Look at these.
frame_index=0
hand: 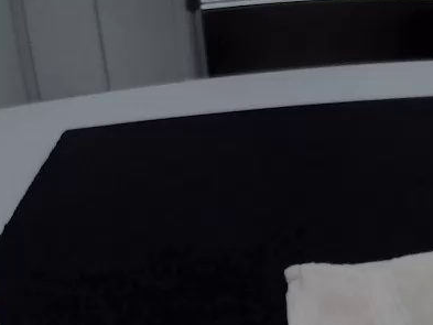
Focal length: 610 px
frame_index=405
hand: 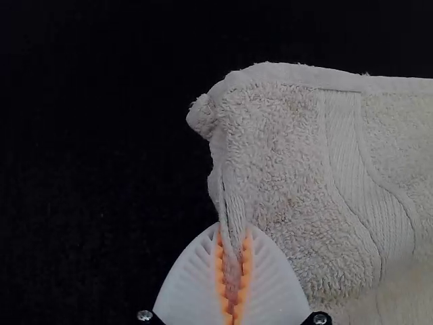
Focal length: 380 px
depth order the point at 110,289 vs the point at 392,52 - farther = point at 392,52
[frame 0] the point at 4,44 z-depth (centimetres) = 340.0
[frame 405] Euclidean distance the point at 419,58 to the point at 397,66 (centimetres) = 4.3
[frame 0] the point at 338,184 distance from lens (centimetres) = 62.7
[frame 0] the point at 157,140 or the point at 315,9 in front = point at 157,140
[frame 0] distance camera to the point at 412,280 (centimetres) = 45.1
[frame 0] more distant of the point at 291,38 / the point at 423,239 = point at 291,38
